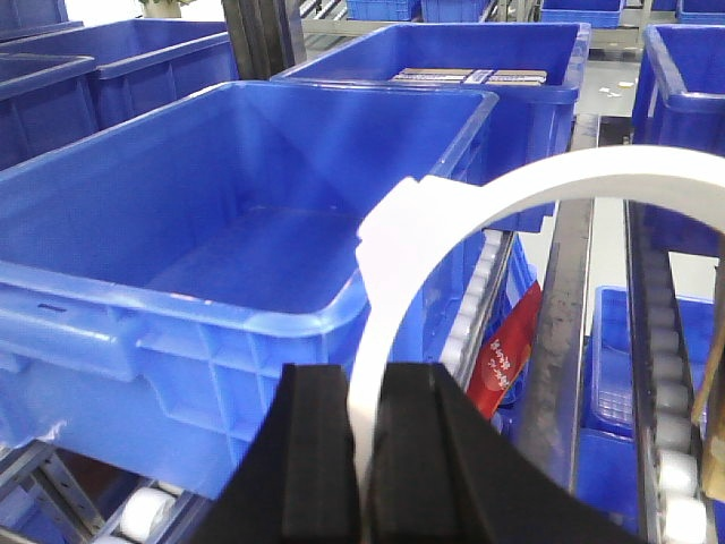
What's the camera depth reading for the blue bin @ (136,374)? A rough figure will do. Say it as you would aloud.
twelve inches

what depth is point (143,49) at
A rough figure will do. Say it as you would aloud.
forty-eight inches

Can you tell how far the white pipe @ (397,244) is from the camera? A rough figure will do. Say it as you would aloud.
five inches

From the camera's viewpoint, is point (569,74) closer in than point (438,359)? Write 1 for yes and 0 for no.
0

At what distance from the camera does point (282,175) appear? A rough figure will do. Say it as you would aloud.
twenty-eight inches

